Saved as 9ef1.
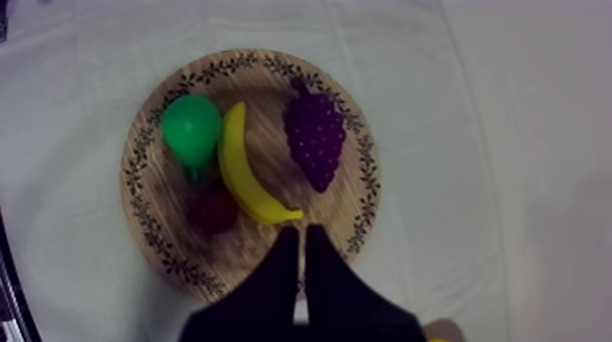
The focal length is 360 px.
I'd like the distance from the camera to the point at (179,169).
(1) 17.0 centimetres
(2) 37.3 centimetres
2
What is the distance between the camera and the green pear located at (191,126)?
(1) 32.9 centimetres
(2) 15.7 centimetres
1
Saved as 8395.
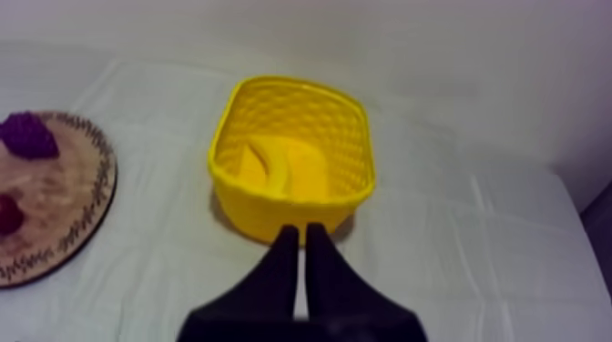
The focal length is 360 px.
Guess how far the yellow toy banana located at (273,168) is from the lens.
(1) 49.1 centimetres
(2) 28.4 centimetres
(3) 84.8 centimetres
1
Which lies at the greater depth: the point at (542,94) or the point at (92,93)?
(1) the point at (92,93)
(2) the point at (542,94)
2
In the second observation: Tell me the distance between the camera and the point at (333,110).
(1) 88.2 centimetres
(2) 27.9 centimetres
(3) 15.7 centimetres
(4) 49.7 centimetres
4
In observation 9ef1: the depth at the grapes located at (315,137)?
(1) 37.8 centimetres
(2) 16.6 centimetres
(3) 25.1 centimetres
1
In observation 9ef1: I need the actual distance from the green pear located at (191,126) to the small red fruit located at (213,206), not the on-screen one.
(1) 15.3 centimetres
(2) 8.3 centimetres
2
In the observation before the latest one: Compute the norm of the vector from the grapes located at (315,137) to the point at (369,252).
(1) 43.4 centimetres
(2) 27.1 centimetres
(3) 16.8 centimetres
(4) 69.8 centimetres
3
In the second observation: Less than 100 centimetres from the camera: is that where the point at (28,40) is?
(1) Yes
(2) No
1
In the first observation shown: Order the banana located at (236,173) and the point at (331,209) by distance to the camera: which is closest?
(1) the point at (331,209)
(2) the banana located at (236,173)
2
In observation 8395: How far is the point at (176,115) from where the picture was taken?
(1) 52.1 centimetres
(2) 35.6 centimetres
1
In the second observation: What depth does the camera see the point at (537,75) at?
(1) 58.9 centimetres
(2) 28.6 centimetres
1
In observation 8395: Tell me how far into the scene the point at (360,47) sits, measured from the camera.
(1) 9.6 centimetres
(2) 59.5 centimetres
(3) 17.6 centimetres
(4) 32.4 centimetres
2
